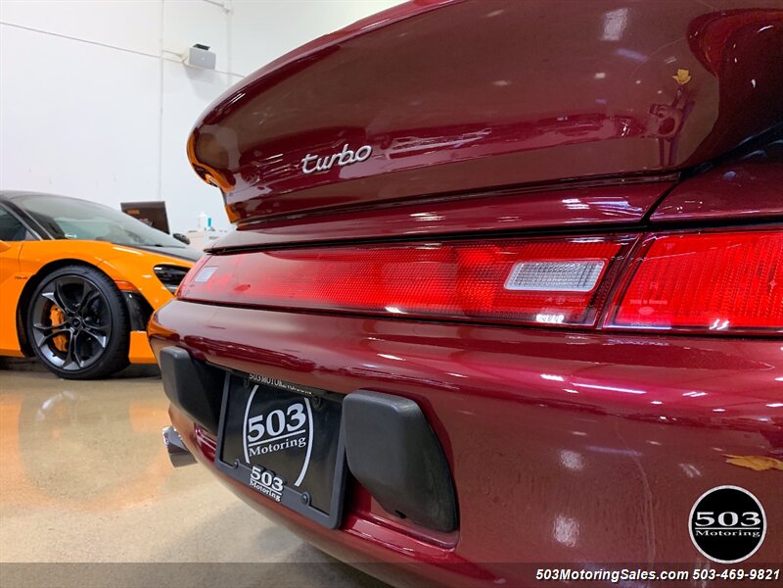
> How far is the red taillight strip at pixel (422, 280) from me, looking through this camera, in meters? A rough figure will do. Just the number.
0.97
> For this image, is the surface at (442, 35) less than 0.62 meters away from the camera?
nope
